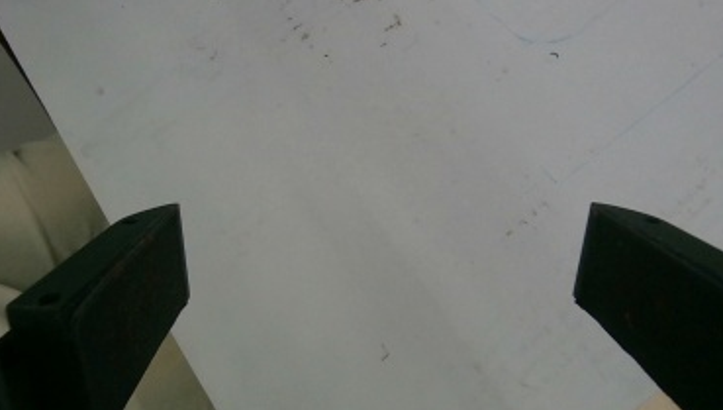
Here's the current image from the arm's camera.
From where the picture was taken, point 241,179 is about 281 mm away.
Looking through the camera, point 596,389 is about 246 mm away.
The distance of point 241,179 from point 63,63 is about 169 mm.
